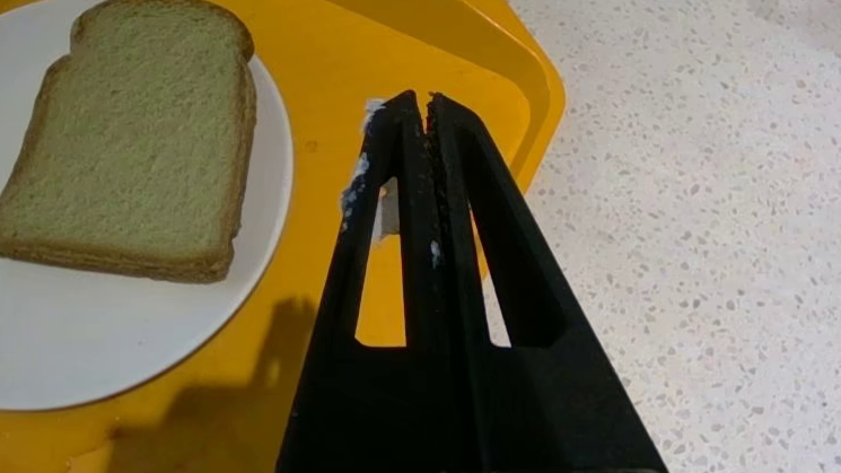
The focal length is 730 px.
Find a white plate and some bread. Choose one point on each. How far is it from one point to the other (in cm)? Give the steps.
White plate: at (10, 334), depth ≈ 30.6 cm
Bread: at (121, 199), depth ≈ 32.1 cm
Difference across the image ≈ 7.1 cm
Depth difference = 32.1 - 30.6 = 1.5 cm
Distance = sqrt(difference across the image^2 + depth difference^2) = sqrt(7.1^2 + 1.5^2) = 7.3 cm
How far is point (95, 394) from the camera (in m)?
0.289
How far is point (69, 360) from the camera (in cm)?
29.9
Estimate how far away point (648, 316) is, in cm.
32.1
